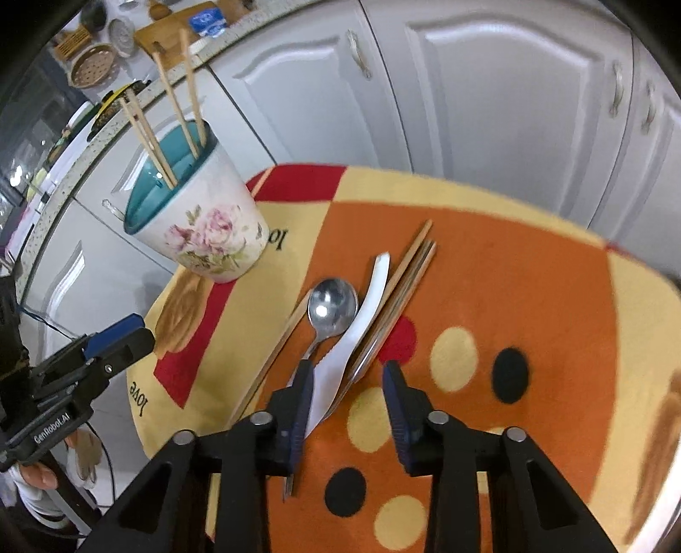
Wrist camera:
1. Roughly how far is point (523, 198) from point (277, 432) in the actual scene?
0.616 m
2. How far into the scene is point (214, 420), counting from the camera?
0.189 m
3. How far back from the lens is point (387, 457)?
0.138 m
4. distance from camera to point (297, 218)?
0.259 m
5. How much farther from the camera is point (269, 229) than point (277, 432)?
0.196 m
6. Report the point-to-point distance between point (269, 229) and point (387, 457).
0.242 m
